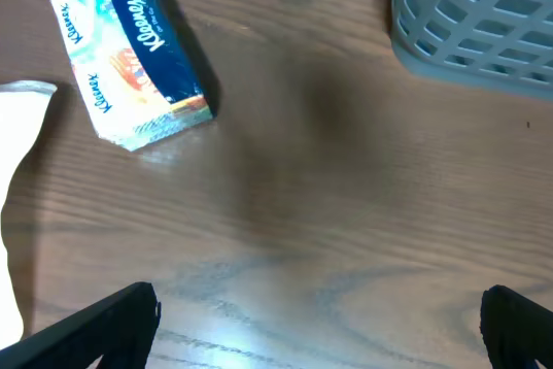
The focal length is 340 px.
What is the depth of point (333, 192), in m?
0.28
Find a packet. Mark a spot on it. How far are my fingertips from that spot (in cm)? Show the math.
Where the fingertips would meet: pixel (314, 302), depth ≈ 9.5 cm
Packet: pixel (136, 78), depth ≈ 22.6 cm
Ahead = object depth - fingertip depth = 22.6 - 9.5 = 13.1 cm
Right of the fingertips ≈ -12.3 cm
Down from the fingertips ≈ -10.5 cm
Straight-line distance = √(ahead² + right² + down²) = √(13.1² + (-12.3)² + (-10.5)²) = 20.8 cm
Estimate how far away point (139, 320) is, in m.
0.09
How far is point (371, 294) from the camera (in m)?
0.27
